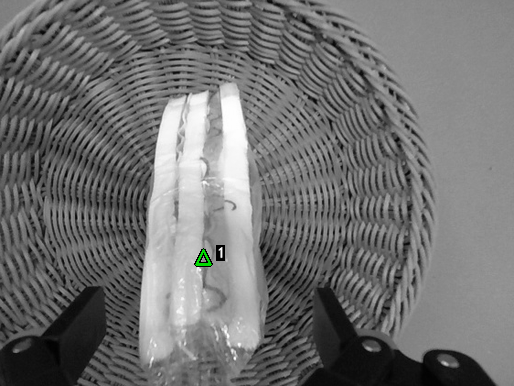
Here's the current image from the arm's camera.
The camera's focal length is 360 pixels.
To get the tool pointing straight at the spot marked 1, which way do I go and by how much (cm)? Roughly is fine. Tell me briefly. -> Approximately 0 centimeters left and 2 centimeters up.
